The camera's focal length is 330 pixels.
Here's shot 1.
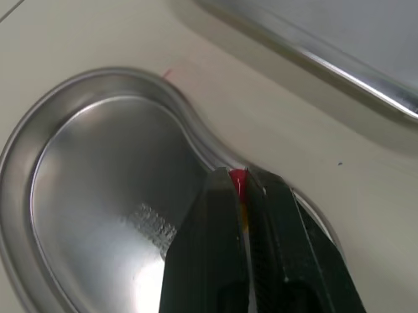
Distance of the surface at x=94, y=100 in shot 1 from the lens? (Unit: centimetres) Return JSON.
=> {"result_cm": 18.3}
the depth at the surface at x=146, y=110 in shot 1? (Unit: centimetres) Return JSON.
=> {"result_cm": 17.7}
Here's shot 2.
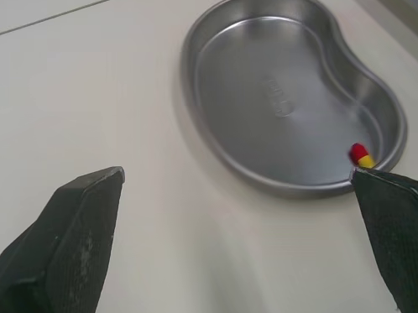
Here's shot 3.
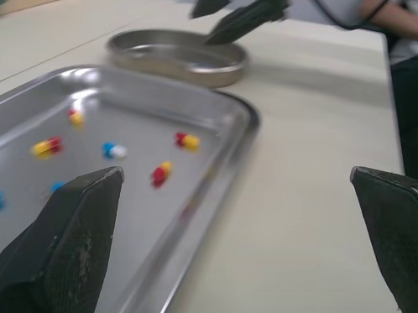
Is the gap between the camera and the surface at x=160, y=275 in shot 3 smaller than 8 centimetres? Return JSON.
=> {"result": false}
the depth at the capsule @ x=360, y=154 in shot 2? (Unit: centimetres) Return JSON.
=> {"result_cm": 18.6}
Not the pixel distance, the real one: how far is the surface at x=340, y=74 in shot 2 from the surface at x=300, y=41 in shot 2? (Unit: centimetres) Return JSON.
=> {"result_cm": 4.3}
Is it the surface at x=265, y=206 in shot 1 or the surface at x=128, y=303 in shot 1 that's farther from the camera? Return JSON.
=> {"result": "surface at x=128, y=303 in shot 1"}
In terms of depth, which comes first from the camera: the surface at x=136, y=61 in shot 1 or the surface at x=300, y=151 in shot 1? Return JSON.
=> {"result": "surface at x=300, y=151 in shot 1"}
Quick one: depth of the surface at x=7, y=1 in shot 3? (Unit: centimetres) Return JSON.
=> {"result_cm": 52.9}
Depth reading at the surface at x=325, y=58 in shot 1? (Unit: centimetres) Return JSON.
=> {"result_cm": 15.4}
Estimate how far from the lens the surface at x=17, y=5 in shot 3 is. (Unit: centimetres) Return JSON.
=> {"result_cm": 54.5}
